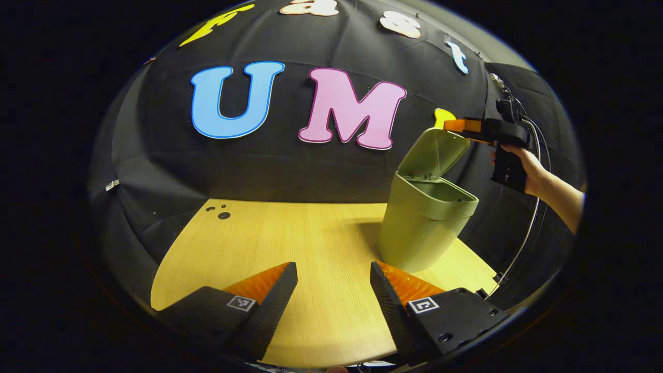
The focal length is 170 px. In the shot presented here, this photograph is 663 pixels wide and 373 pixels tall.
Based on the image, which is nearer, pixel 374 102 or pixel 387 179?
pixel 374 102

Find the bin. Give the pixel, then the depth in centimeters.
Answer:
(422, 227), 31.8 centimeters

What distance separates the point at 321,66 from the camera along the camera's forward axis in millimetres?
376

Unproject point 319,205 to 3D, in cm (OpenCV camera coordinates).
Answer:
(-6.0, 7.9, 75.2)

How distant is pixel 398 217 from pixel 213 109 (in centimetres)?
67.3

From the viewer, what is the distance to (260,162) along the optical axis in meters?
0.56

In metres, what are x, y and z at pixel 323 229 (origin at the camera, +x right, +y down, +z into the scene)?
(-0.031, 0.161, 0.595)

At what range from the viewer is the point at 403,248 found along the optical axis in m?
0.37

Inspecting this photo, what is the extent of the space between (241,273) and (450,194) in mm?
652

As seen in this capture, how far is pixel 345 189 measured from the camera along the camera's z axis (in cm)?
69.6

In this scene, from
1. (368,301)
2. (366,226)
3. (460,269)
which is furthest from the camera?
(366,226)

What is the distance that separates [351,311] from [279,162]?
57.3 cm

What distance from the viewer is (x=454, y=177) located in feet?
2.40

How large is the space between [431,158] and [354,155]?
29.5 cm

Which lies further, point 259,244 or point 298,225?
point 298,225

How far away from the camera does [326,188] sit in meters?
0.68

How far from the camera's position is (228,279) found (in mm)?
309

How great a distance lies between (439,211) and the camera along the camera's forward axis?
288 mm
